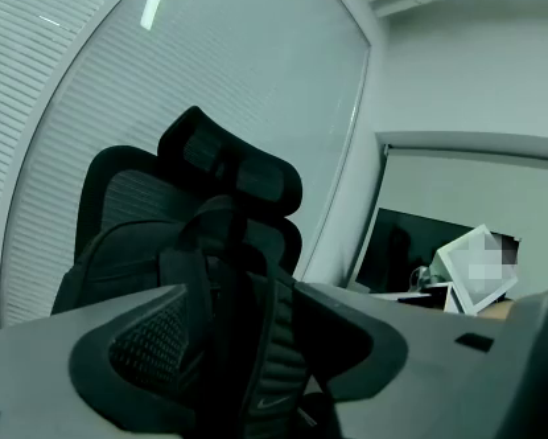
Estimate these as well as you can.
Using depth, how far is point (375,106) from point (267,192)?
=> 125.8 centimeters.
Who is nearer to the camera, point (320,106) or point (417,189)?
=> Point (320,106).
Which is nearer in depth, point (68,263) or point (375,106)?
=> Point (68,263).
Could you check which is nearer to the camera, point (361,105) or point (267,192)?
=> Point (267,192).
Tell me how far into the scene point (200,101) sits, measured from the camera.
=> 52.0 centimeters.
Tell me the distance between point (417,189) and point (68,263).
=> 169.6 centimeters.
